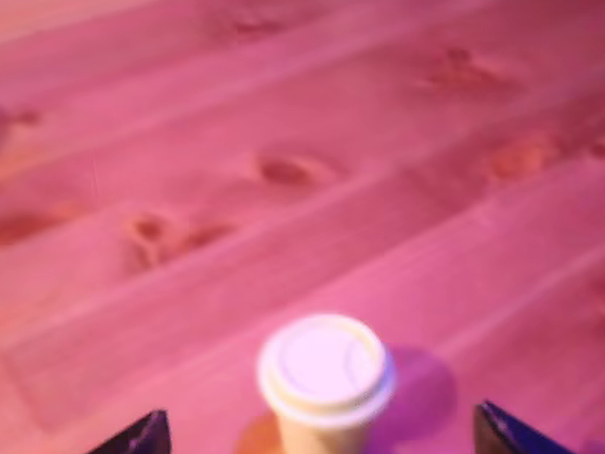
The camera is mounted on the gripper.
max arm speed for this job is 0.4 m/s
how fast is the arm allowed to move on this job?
the arm can move at up to 0.4 m/s.

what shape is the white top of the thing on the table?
round, like a disc

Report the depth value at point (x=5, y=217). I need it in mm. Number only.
308

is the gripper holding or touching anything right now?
no, the gripper looks open and isn't holding anything.

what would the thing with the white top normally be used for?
it looks like a small lidded cup, which would normally be used for holding a drink like coffee.

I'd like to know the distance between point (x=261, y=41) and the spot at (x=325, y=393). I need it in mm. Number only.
311

